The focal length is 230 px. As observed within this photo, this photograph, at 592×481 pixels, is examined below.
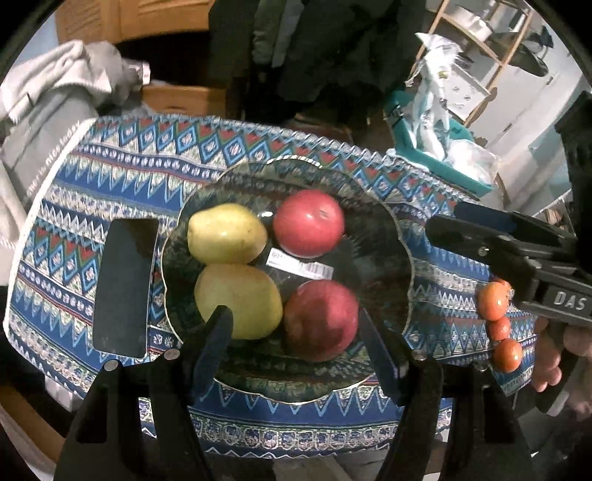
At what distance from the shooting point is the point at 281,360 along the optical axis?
0.684ft

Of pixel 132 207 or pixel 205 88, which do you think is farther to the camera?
pixel 205 88

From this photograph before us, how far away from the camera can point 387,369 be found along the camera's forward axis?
0.241ft

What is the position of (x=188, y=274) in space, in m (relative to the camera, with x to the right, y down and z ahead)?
(-0.098, 0.023, 0.194)

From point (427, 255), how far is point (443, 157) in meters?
0.385

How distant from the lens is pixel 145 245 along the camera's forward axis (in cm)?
21.7

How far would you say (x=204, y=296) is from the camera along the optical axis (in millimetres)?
160

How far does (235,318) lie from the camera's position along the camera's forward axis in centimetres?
16.0

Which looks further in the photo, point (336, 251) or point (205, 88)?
point (205, 88)

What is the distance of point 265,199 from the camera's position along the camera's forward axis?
0.876 ft

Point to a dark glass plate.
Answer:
(385, 237)

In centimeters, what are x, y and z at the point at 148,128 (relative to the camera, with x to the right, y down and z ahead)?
(-21.6, -18.0, 25.0)

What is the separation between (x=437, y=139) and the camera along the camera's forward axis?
18.00 inches

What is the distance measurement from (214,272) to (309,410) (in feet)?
0.538

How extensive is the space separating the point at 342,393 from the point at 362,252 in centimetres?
16.0

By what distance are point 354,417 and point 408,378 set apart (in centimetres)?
18.1

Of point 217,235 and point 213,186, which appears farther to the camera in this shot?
point 213,186

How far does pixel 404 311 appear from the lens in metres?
0.199

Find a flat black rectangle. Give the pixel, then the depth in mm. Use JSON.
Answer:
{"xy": [124, 285], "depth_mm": 194}

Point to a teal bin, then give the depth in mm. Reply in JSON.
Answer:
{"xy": [440, 148], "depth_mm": 465}
